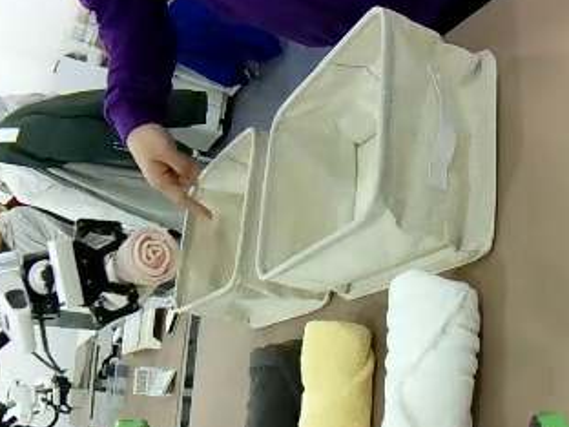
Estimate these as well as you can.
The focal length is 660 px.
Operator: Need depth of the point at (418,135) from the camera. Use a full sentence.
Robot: From the lens, the point at (418,135) is about 0.565 m away.
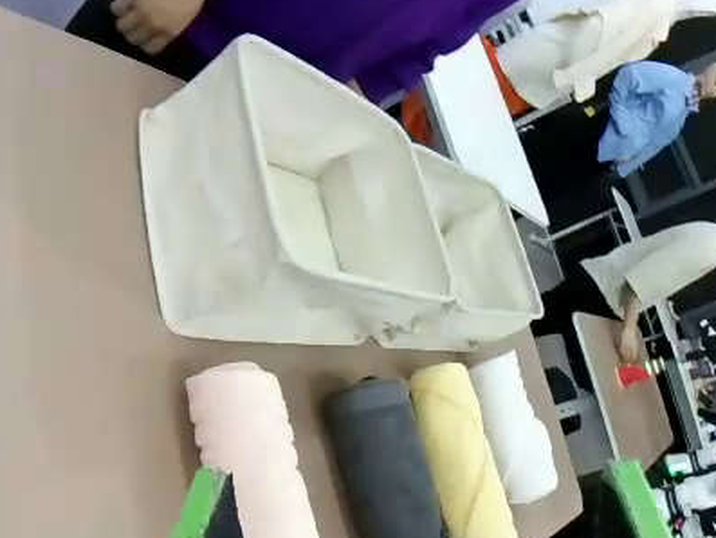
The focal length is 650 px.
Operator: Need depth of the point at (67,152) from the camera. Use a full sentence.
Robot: From the lens, the point at (67,152) is about 0.496 m away.
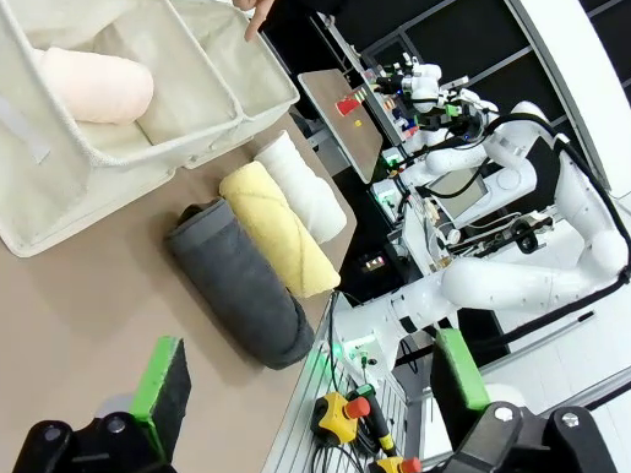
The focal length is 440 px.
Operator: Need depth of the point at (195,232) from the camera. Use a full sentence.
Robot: From the lens, the point at (195,232) is about 0.459 m away.
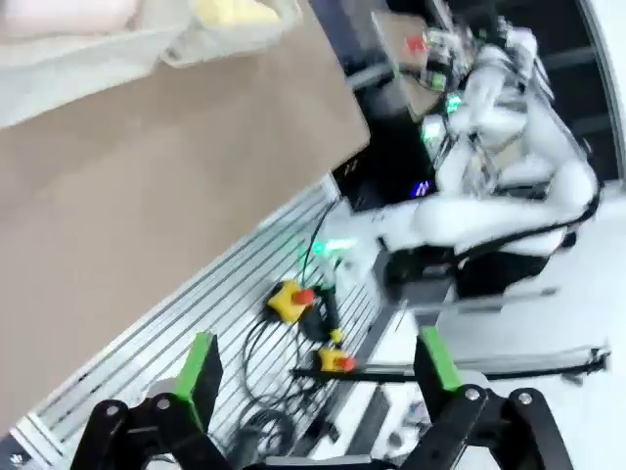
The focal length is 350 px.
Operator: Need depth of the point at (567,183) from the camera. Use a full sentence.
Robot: From the lens, the point at (567,183) is about 0.600 m away.
